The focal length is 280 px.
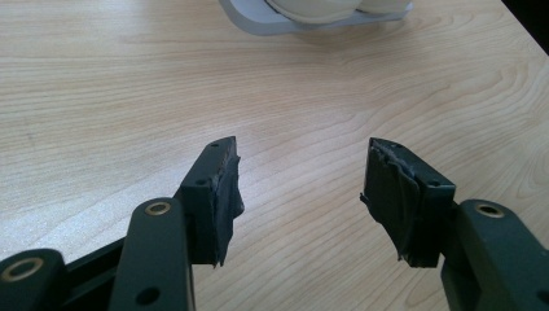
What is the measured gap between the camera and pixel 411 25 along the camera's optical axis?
1.097 ft

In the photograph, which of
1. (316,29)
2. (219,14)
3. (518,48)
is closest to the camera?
(219,14)

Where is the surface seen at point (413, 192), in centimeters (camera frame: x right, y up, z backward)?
(3.6, -1.0, -7.3)

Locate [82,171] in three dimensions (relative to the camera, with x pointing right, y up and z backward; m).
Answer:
(-0.094, -0.008, -0.137)

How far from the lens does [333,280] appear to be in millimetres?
162

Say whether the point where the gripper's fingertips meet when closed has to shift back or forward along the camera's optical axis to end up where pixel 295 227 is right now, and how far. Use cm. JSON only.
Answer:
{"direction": "forward", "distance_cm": 5.6}

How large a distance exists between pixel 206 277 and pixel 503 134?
345 millimetres

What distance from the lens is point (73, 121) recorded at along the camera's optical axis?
14.5 cm

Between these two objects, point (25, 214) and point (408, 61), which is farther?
point (408, 61)

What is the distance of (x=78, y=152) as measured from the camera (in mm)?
140

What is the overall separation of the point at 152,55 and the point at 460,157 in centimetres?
27.3

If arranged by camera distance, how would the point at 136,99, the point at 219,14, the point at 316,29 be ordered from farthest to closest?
the point at 316,29, the point at 219,14, the point at 136,99

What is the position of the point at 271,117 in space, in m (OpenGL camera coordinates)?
(-0.002, 0.027, -0.195)

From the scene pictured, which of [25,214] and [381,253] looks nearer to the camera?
[25,214]

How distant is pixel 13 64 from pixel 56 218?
8.7 cm

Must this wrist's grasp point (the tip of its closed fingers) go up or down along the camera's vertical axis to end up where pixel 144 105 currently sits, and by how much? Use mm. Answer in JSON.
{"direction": "up", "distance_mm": 31}

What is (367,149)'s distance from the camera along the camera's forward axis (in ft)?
0.714

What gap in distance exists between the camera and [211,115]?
178 mm

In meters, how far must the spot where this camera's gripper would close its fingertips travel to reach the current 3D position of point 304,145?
0.085

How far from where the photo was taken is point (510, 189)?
269 millimetres

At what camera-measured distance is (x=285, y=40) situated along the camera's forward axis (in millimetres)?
234

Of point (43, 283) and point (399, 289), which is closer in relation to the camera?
point (43, 283)

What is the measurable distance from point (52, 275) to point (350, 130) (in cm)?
19.9

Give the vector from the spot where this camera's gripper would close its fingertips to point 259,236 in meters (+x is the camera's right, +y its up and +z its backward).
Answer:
(-0.018, -0.043, -0.045)

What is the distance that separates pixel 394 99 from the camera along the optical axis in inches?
10.18

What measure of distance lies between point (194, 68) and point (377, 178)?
0.476 feet

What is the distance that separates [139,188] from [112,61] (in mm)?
82
